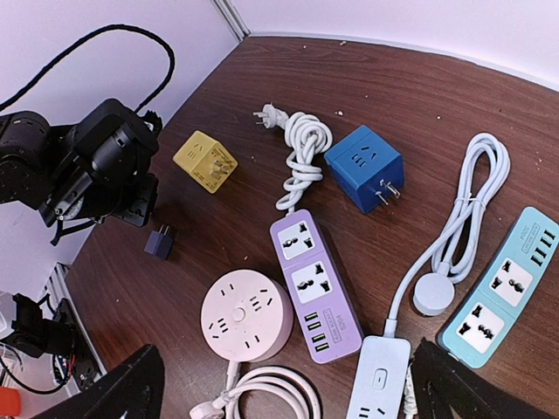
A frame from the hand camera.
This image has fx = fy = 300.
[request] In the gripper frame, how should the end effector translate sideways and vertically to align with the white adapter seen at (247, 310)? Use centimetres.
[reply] The gripper should go 4.0 cm left and 12.8 cm down.
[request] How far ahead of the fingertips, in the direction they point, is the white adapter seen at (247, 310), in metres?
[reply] Around 0.163 m forward.
